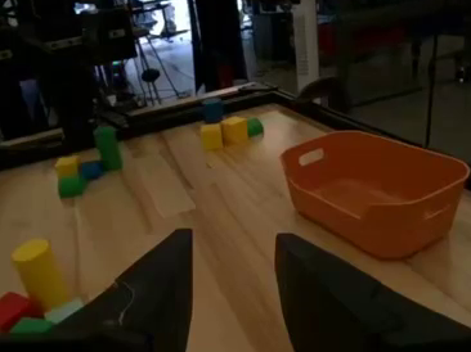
[request] Quick question, how long is the yellow block at (34,261)?
A: 5.8 centimetres
B: 3.3 centimetres
C: 1.8 centimetres
D: 1.0 centimetres
[reply] A
[request] Looking at the yellow block at (34,261), how wide is it?
A: 11.6 centimetres
B: 23.6 centimetres
C: 5.7 centimetres
D: 2.8 centimetres
[reply] D
[request] Say the depth of the yellow cube at (234,126).
A: 20.3 centimetres
B: 63.9 centimetres
C: 11.4 centimetres
D: 36.0 centimetres
[reply] B
